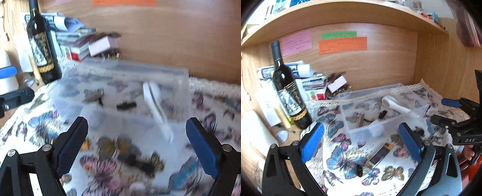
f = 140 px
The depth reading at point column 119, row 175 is 7.5in.
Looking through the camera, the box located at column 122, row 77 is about 15.4in away.
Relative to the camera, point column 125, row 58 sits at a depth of 18.0in.
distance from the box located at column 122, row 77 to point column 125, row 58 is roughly 4.1in
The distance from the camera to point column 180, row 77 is 13.4in.
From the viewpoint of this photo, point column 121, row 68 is 14.3in away.
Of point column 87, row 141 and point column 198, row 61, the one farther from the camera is point column 198, row 61.
